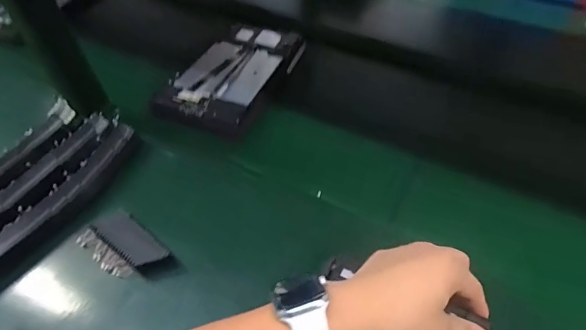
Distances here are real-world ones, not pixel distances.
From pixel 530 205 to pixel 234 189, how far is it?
0.453 m

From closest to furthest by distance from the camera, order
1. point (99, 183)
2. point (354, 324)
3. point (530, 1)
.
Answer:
point (354, 324) < point (99, 183) < point (530, 1)

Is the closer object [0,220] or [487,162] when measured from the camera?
[0,220]

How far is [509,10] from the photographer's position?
31.04 inches

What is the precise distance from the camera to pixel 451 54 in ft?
2.965

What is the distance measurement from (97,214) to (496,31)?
2.854ft

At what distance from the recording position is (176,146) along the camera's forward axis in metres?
0.513

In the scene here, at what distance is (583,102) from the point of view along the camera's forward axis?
2.776 feet

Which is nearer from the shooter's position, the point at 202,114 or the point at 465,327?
the point at 465,327

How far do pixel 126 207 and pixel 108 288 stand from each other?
0.301 feet

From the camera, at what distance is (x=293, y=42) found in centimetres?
62.6

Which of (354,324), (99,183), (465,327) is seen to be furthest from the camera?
(99,183)

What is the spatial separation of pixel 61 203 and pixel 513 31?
3.001 feet

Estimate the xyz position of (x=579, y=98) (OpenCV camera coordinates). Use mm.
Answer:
(635, -148, 846)

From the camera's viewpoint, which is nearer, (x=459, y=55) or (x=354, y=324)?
(x=354, y=324)

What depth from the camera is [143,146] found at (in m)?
0.506

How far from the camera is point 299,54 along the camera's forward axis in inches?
24.48

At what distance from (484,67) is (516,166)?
0.266m

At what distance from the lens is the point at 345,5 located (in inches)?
38.45

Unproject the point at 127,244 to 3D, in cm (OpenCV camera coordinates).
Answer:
(-17.6, 8.5, 40.7)

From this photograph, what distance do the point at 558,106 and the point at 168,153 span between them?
0.866 meters

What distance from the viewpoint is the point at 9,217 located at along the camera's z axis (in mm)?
427

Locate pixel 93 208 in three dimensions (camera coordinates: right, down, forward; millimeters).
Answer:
(-232, 50, 444)
